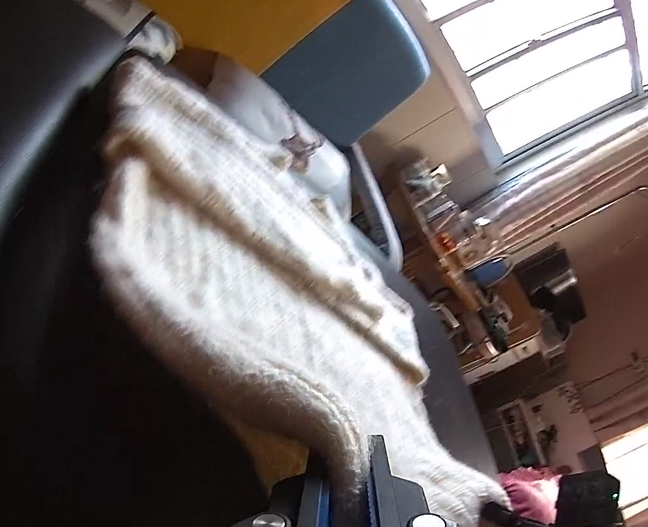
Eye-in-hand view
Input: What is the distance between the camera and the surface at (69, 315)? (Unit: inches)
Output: Approx. 6.7 inches.
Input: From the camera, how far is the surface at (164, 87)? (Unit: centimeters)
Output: Approx. 31.3 centimeters.
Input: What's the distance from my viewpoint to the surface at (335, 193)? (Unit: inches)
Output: Approx. 40.4 inches.
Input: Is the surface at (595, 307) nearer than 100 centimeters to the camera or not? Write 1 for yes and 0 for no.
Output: 0
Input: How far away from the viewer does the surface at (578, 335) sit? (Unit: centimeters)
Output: Approx. 265.6 centimeters.
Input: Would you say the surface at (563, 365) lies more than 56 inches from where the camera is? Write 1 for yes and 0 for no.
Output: 1
